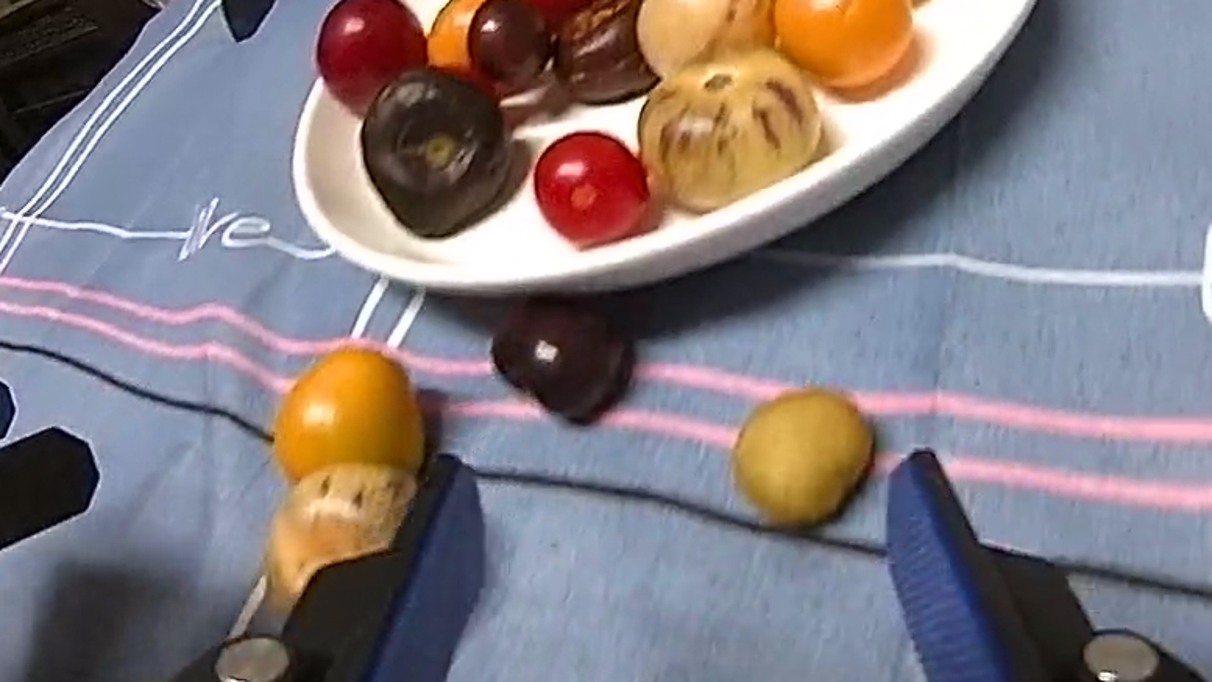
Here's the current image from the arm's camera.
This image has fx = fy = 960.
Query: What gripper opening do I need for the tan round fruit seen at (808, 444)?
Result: 0.028 m
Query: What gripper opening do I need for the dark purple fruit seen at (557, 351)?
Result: 0.033 m
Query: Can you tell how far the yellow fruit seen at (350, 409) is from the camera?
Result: 0.216 m
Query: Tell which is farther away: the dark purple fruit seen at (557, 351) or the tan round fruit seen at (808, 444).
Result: The dark purple fruit
